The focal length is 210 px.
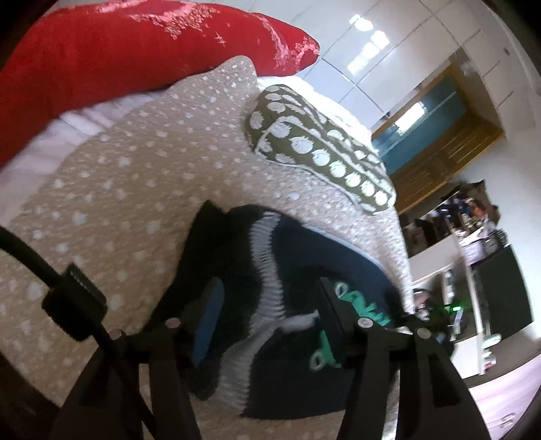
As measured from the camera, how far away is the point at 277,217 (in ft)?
0.916

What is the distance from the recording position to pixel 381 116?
1.655 m

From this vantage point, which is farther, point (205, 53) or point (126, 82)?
point (205, 53)

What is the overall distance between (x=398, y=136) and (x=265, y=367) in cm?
335.7

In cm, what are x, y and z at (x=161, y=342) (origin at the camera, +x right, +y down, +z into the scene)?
(-4.3, 4.6, 6.6)

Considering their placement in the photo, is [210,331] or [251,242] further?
[251,242]

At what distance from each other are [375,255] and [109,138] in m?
0.559

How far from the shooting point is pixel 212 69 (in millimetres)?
360

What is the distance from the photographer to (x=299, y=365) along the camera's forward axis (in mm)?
209

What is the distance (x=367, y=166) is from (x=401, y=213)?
2.294 m

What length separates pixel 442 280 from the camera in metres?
1.158

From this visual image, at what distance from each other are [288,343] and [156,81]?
471 millimetres

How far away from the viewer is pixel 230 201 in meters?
0.288

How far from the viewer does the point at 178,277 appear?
0.193 metres

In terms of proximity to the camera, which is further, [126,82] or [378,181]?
[378,181]

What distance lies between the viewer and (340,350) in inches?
2.63

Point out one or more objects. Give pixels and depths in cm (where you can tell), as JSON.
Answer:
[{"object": "red cushion", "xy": [118, 50]}, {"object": "beige spotted bedspread", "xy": [135, 176], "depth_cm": 21.3}]

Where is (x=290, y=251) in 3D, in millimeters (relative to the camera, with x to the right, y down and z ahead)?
(29, 32, 272)
